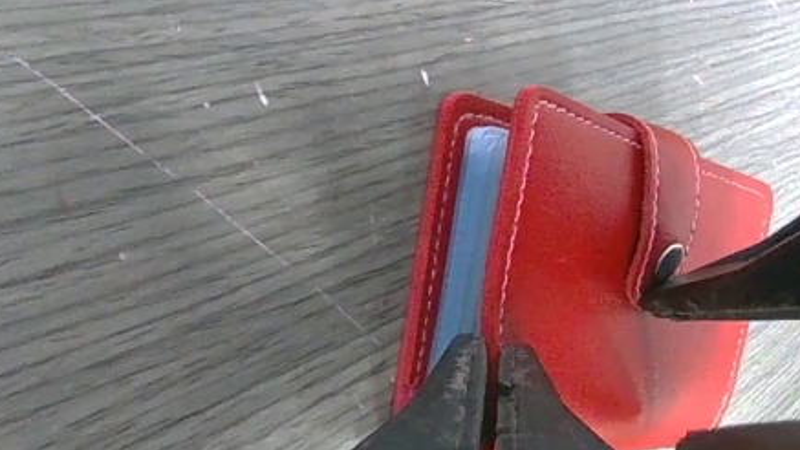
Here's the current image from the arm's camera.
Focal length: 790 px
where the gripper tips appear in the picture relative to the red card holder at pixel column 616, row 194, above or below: below
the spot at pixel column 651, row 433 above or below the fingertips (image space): below
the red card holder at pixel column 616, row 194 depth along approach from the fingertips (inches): 1.3
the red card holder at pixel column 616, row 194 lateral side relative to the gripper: right
